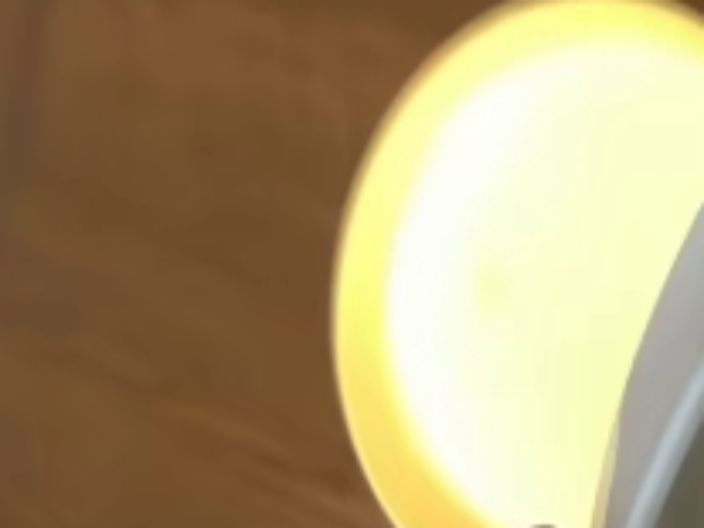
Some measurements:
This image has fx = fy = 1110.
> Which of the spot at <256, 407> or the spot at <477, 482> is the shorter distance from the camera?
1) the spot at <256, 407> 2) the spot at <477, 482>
2
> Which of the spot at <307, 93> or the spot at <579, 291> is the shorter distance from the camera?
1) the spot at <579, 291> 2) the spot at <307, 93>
1
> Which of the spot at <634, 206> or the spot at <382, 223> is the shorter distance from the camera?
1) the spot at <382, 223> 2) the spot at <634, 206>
2
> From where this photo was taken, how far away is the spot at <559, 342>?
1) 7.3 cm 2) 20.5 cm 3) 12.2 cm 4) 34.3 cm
4
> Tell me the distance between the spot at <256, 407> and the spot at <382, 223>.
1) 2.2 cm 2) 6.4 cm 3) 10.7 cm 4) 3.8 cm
3
